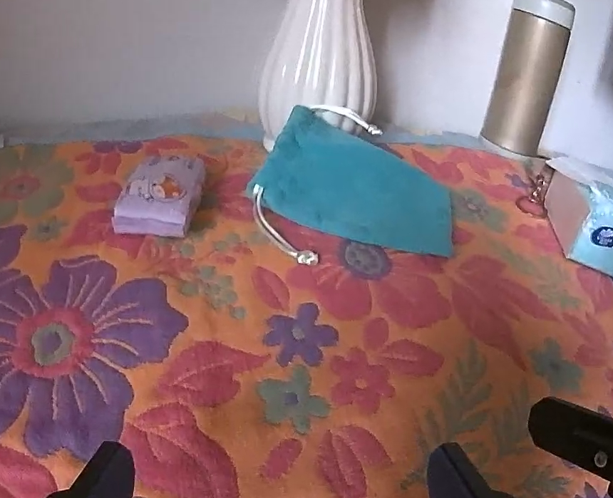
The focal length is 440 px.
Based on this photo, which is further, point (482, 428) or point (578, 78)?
point (578, 78)

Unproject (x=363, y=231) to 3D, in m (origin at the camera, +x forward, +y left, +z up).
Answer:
(0.250, -0.032, 0.010)

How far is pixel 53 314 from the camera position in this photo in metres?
0.171

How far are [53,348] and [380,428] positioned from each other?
135mm

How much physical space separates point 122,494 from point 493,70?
1.676 ft

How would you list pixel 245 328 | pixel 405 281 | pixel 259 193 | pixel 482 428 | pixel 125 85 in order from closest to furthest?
pixel 482 428 < pixel 245 328 < pixel 405 281 < pixel 259 193 < pixel 125 85

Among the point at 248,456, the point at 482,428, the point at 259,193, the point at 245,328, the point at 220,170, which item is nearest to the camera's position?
the point at 248,456

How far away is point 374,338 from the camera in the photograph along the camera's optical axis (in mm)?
187

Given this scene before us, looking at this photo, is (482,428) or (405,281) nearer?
(482,428)

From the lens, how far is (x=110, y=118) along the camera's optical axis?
14.98 inches

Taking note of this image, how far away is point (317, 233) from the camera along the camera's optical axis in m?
0.248

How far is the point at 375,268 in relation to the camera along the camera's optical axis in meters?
0.229

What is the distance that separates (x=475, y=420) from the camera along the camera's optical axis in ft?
0.512

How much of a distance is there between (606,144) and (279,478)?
0.660 m

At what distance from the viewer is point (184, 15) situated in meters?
0.345

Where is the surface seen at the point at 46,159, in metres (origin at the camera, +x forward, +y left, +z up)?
(0.286, 0.192, 0.076)

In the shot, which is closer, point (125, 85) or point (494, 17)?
point (125, 85)

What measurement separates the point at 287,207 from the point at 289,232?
1.5cm

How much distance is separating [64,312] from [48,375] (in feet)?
0.119

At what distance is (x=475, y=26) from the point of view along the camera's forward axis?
40.5cm

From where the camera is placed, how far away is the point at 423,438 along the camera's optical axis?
147 mm

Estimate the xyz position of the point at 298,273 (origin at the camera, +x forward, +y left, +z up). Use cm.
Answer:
(21.7, 0.4, -1.2)

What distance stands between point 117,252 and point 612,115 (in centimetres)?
64.6
